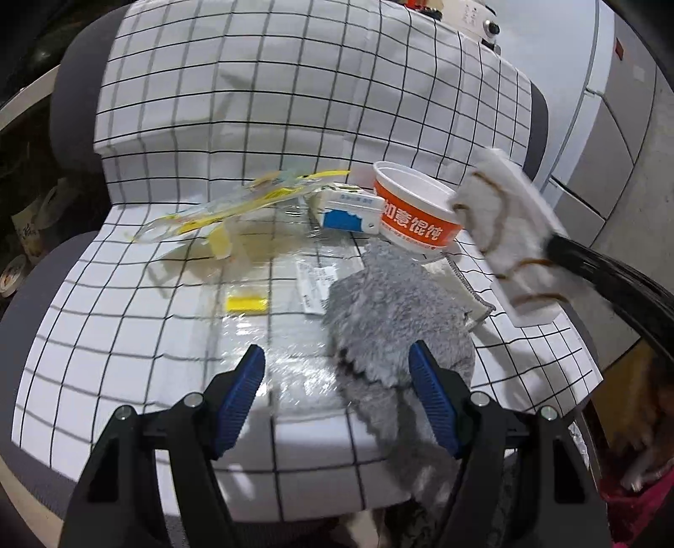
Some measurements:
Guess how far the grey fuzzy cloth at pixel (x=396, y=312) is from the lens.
The grey fuzzy cloth at pixel (x=396, y=312) lies at roughly 5.8 inches from the camera.
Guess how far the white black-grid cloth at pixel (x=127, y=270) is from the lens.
The white black-grid cloth at pixel (x=127, y=270) lies at roughly 8.3 inches from the camera.
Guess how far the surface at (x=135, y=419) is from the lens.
The surface at (x=135, y=419) lies at roughly 2.0 inches from the camera.
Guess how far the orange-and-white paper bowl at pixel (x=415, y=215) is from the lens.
The orange-and-white paper bowl at pixel (x=415, y=215) lies at roughly 10.2 inches from the camera.
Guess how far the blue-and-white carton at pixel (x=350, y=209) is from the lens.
The blue-and-white carton at pixel (x=350, y=209) lies at roughly 10.1 inches from the camera.
